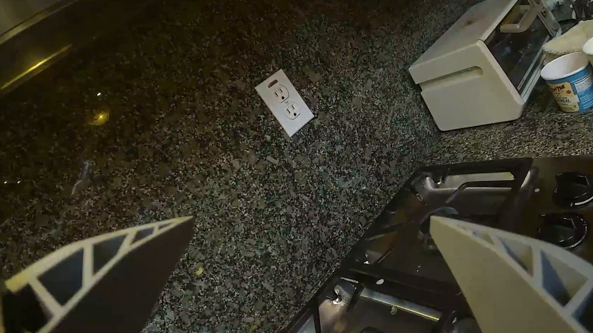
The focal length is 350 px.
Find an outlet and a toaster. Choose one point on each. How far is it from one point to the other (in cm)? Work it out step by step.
Outlet: pixel (277, 91), depth ≈ 64.4 cm
Toaster: pixel (477, 77), depth ≈ 68.8 cm
Offset in the image plane ≈ 40.2 cm
Depth offset = 68.8 - 64.4 = 4.4 cm
Distance = sqrt(offset in the image plane^2 + depth offset^2) = sqrt(40.2^2 + 4.4^2) = 40.4 cm
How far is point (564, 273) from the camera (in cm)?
7.2
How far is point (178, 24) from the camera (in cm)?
56.5
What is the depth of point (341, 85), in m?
0.720
